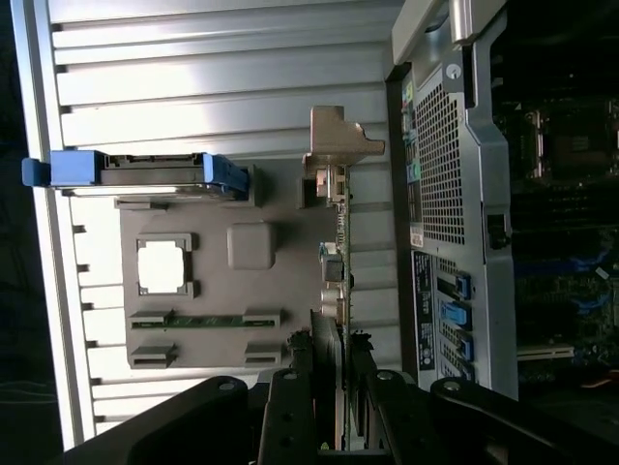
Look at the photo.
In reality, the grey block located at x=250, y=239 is 1.2 inches wide.
